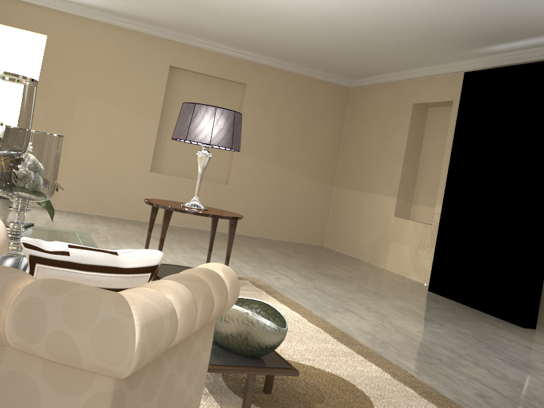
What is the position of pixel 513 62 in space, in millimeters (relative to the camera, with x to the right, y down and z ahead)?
(2240, -1317, 5378)

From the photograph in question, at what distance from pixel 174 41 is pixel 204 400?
5.80 meters

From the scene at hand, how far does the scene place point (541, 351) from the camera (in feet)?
12.8

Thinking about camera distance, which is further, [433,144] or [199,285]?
[433,144]

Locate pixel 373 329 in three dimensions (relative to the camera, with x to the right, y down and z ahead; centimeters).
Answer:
(62, 76, 366)

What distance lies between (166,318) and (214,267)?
1.43ft

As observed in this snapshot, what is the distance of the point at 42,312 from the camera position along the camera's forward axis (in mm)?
984

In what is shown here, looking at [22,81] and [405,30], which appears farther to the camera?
[405,30]

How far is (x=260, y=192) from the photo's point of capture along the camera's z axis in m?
7.77

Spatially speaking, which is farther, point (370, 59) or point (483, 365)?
point (370, 59)

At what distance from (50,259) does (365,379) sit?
182 cm

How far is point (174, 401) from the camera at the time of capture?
4.43ft

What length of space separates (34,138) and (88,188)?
4.84 meters

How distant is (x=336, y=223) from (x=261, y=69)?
231 centimetres

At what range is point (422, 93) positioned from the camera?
6637mm

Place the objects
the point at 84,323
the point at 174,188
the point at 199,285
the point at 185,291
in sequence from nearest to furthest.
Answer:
the point at 84,323, the point at 185,291, the point at 199,285, the point at 174,188

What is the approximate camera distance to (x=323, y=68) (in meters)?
7.75

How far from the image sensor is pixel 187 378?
1.41 meters

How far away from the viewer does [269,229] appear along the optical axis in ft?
25.9

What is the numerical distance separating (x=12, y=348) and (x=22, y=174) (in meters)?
1.33

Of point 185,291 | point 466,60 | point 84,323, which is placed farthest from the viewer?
point 466,60

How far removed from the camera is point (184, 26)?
265 inches

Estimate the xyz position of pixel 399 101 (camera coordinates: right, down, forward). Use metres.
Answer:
(1.54, -1.24, 7.04)
